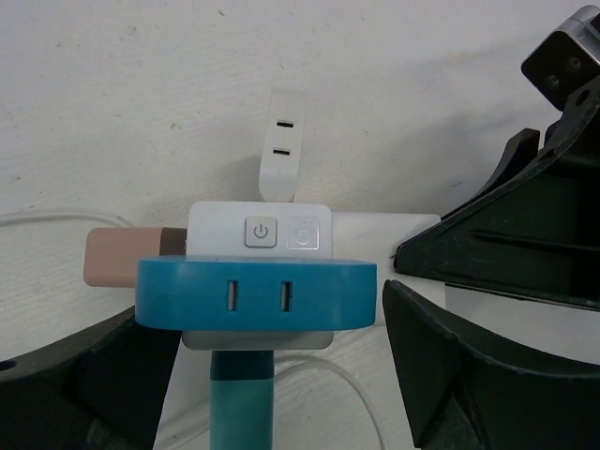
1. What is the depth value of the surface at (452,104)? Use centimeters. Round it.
About 29 cm
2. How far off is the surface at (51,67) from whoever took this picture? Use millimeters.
About 214 mm
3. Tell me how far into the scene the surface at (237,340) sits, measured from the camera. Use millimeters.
About 125 mm
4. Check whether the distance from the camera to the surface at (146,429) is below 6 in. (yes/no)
Yes
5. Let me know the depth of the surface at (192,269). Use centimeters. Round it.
About 9 cm
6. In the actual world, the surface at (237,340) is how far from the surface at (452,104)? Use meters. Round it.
About 0.26 m
